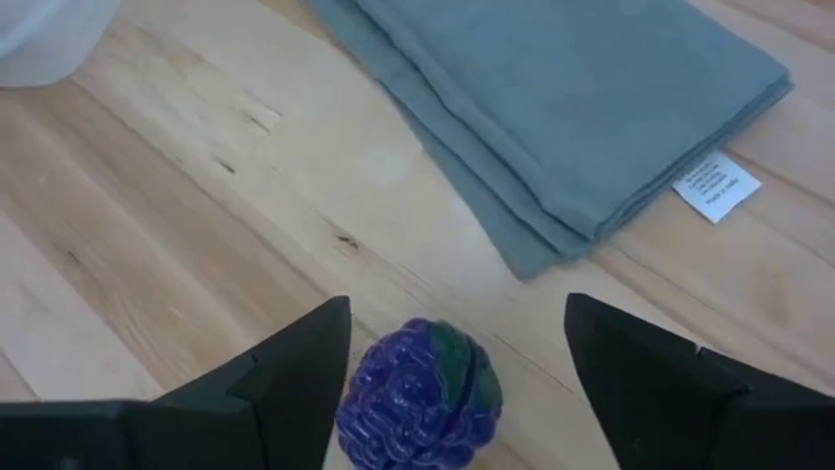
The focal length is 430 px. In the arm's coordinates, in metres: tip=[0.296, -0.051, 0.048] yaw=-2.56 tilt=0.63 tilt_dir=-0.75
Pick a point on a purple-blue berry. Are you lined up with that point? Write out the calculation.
Purple-blue berry: at (420, 393)
Going straight down, the gripper lands at: (473, 322)
Error right in the image ≈ -0.015 m
Error up in the image ≈ -0.023 m
Image right, in the arm's axes = (cos(yaw), sin(yaw)) = (cos(-2.56), sin(-2.56)) = (-0.836, -0.549)
Image up, in the arm's axes = (-sin(yaw), cos(yaw)) = (0.549, -0.836)
Move = error right × image right + error up × image up = -0.015 × (-0.836, -0.549) + (-0.023) × (0.549, -0.836) = (0.000, 0.027) m
Goal = tip + move = (0.296, -0.051) + (0.000, 0.027) = (0.296, -0.024) m
Distance to move = √(0.000² + 0.027²) = 0.027 m
Lined up (within 0.02 m)? 0.027 ≥ 0.02, so no
